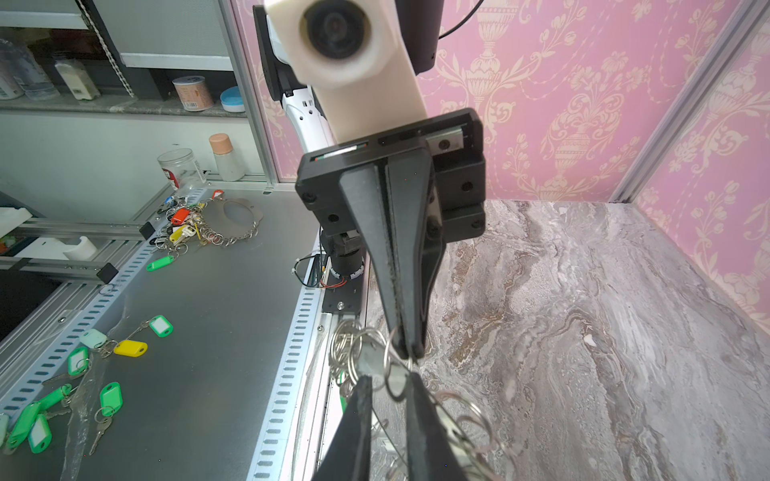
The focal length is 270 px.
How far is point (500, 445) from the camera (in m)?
0.360
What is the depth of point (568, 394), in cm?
40.5
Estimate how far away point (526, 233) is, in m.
0.652
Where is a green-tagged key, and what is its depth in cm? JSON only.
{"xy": [110, 396], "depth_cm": 38.5}
